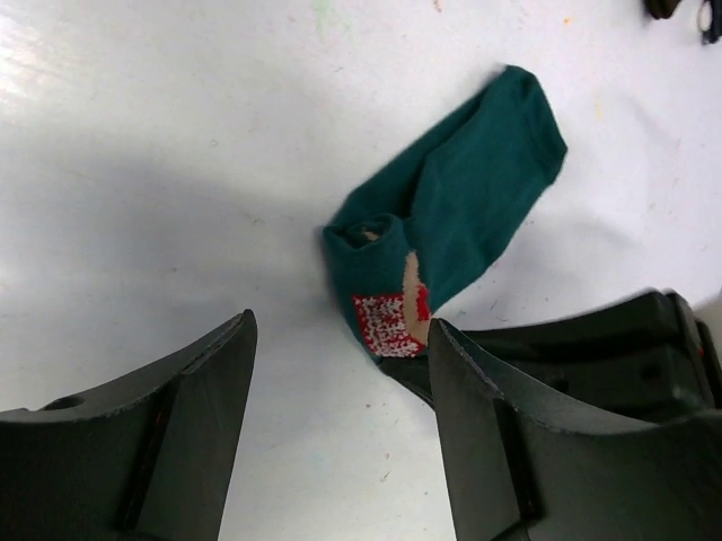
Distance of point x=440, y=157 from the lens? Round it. It's roughly 9in from the lens.
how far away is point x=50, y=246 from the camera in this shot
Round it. Approximately 5in.
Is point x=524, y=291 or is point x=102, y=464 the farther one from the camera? Point x=524, y=291 is deeper.
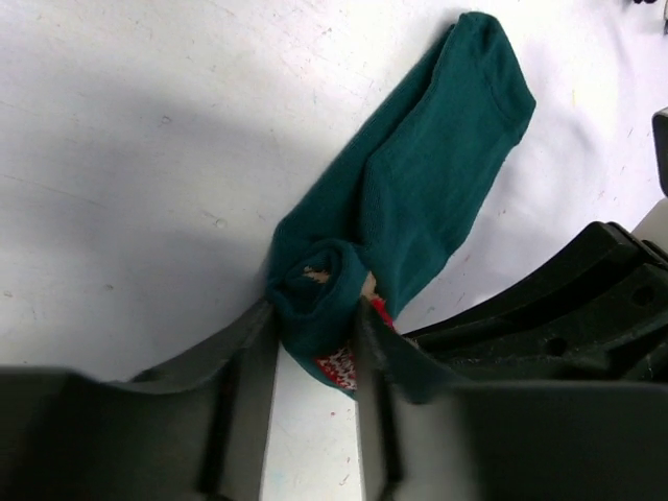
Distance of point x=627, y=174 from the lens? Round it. It's roughly 16in from the lens.
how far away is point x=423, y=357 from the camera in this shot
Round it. Approximately 3in.
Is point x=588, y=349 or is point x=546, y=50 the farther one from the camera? Point x=546, y=50 is deeper.
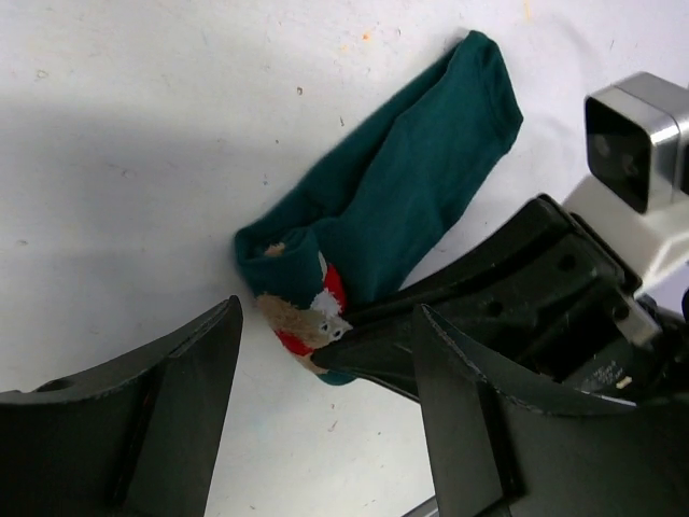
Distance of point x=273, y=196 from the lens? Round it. It's roughly 7in from the lens.
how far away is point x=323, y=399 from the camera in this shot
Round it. Approximately 9in.
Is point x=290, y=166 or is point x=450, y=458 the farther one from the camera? Point x=290, y=166 is deeper.
